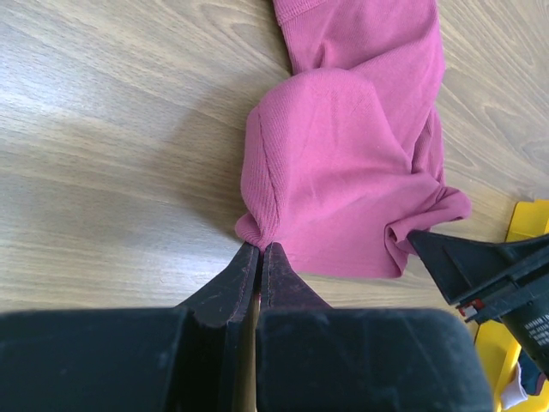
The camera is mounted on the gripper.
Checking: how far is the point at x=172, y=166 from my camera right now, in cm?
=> About 23.1 centimeters.
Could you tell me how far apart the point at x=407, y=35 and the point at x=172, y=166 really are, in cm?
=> 22.8 centimeters
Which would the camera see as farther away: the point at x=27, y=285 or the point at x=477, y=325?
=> The point at x=477, y=325 is the more distant one.
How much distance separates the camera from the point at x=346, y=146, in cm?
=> Maybe 27.4 centimeters.
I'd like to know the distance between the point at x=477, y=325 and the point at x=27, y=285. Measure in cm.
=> They're about 59.5 centimeters apart.
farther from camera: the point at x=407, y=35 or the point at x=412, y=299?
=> The point at x=412, y=299, by depth.
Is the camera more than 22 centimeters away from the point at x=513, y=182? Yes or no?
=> Yes
